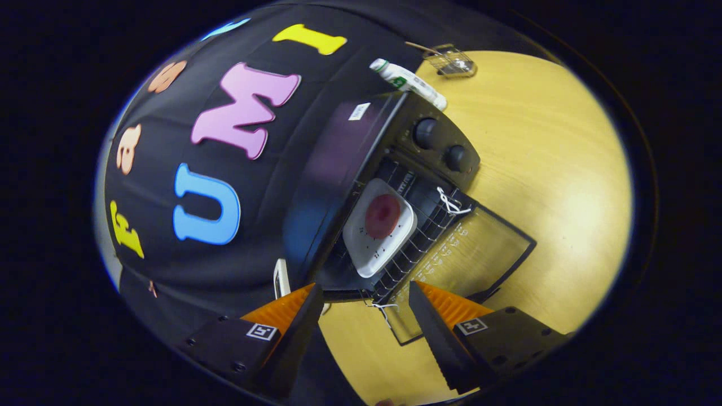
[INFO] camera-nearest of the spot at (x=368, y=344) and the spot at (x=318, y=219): The spot at (x=318, y=219)
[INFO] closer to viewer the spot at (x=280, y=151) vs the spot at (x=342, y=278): The spot at (x=342, y=278)
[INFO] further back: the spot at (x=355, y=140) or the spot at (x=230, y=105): The spot at (x=230, y=105)
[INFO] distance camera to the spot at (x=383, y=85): 0.570 m
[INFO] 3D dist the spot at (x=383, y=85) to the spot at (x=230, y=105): 0.581 m
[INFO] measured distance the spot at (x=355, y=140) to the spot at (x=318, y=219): 0.114 m
